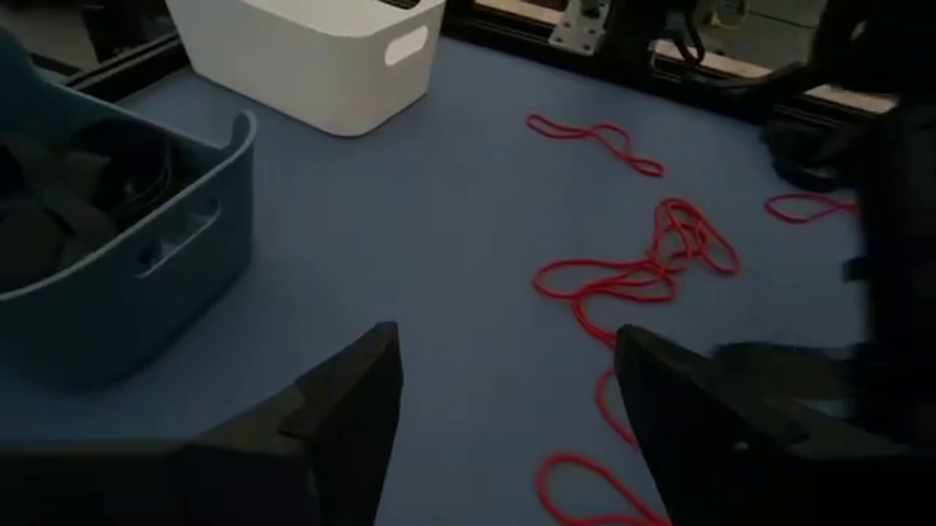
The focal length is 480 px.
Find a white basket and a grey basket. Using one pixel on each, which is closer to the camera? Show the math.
White basket: pixel (323, 57), depth ≈ 31.4 cm
Grey basket: pixel (89, 322), depth ≈ 17.3 cm
Compare the depths: 17.3 < 31.4
Closer: grey basket
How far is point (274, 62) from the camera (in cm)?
34.0
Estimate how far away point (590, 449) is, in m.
0.223
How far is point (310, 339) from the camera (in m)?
0.240
